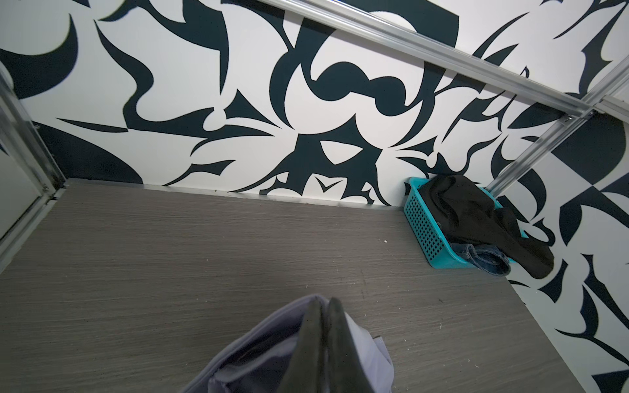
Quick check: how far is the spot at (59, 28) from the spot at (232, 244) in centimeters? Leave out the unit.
41.5
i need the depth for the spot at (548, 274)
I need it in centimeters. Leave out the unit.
63.8
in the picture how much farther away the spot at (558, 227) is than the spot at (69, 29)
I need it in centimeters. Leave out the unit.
30.0
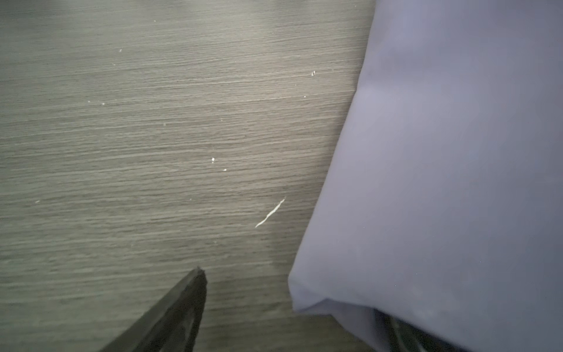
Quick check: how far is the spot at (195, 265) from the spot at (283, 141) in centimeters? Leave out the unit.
9.1
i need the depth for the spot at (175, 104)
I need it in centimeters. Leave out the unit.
16.5
